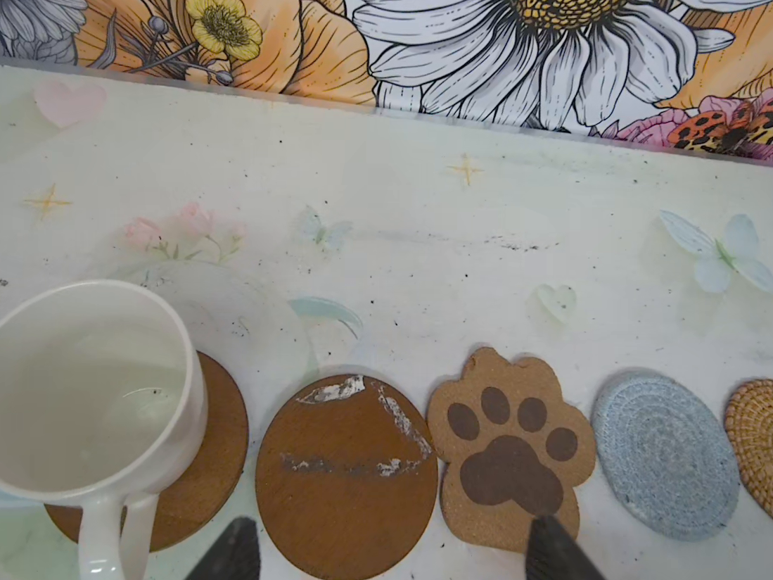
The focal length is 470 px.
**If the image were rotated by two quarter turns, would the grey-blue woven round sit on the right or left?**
left

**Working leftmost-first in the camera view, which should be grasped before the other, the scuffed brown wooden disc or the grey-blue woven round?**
the scuffed brown wooden disc

